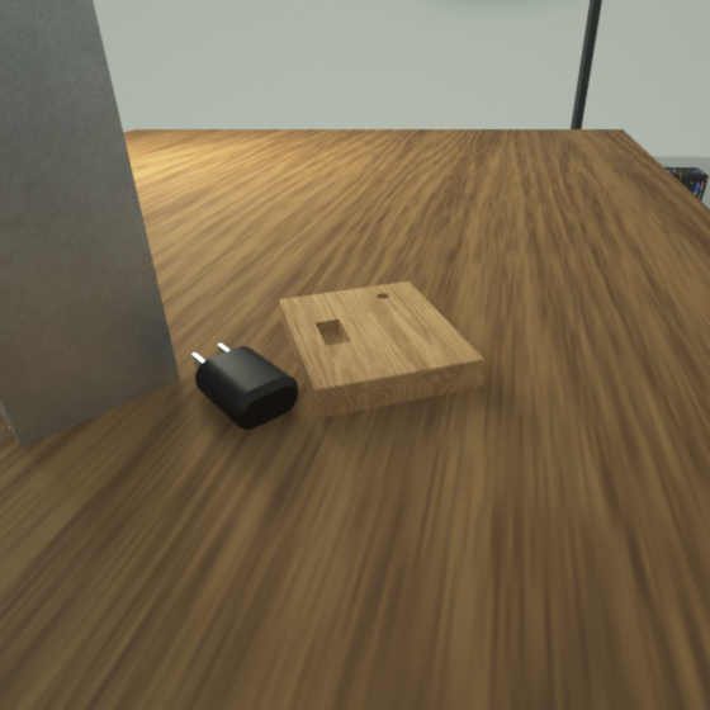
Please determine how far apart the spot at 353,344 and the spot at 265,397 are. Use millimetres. ~52 millimeters.
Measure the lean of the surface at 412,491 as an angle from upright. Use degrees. ~90°.
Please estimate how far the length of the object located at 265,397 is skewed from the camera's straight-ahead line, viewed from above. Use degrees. ~38°.
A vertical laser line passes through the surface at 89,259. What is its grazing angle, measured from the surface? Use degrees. ~0°.
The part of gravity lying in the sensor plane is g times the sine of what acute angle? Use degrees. ~60°.
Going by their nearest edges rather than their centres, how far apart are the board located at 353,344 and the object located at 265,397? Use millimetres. ~5 millimeters.
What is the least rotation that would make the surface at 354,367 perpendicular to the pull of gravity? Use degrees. ~0°.
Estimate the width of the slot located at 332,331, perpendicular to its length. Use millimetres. ~12 millimeters.
